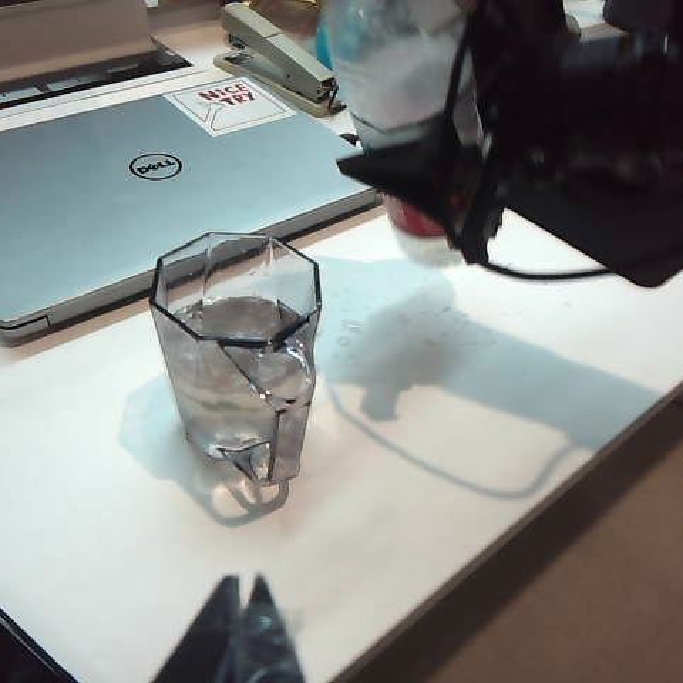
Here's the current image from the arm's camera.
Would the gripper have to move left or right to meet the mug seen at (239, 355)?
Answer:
left
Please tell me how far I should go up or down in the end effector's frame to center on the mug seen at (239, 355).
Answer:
down: 5.6 centimetres
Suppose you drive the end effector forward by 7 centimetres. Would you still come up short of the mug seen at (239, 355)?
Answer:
yes
